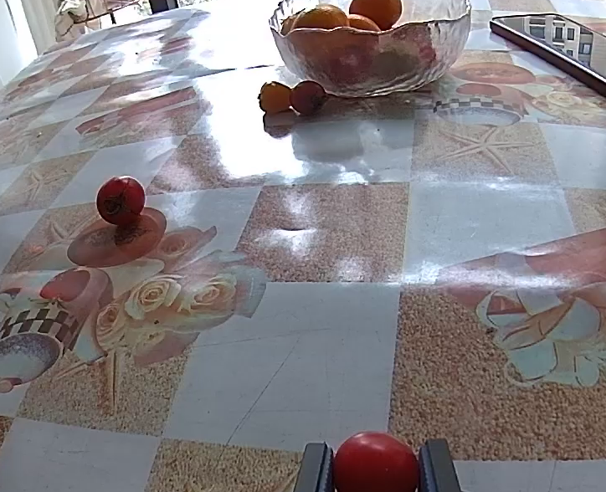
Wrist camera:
Is the point at (534, 479) less than 30 cm out from the lens?
Answer:
yes
What depth would a depth sensor at the camera report for the point at (483, 166)?
Answer:
22.1 cm
How much distance separates the camera from the point at (290, 454)?
Answer:
13.1 cm
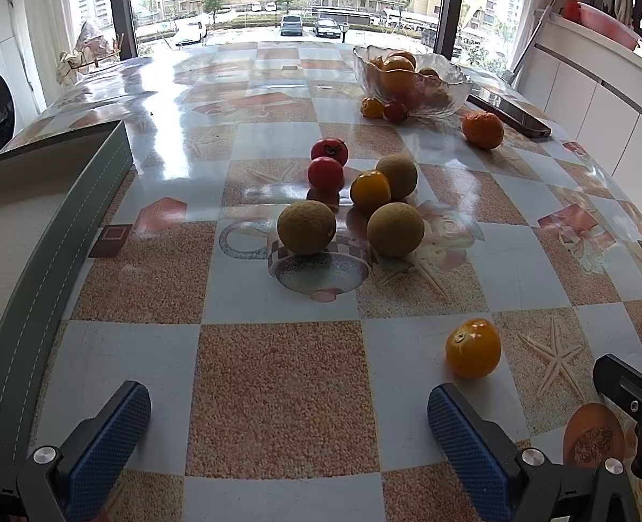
Is the point at (290, 390) less than 5 cm out from the lens?
Answer:
no
What depth would a depth sensor at the camera report for the point at (396, 138)?
Answer:
25.7 cm
How much distance separates the camera from the point at (63, 308)?
Answer:
12.1 cm
